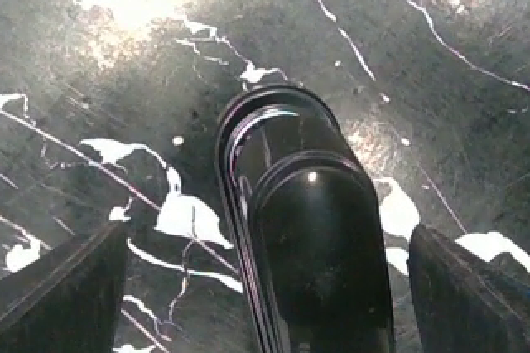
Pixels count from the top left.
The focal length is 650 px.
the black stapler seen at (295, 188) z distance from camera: 13 cm
